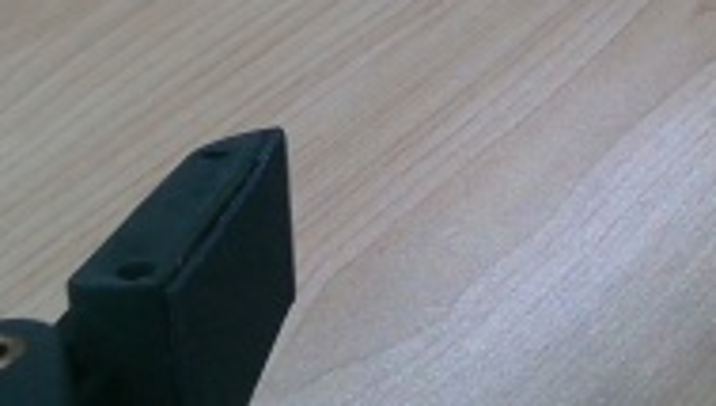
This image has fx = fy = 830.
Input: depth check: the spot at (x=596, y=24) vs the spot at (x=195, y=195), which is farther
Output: spot at (x=596, y=24)
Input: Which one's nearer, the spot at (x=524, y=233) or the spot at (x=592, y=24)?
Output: spot at (x=524, y=233)
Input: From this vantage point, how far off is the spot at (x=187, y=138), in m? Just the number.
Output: 0.19
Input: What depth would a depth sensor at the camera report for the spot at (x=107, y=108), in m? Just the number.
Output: 0.21
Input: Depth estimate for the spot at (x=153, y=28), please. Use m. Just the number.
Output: 0.22
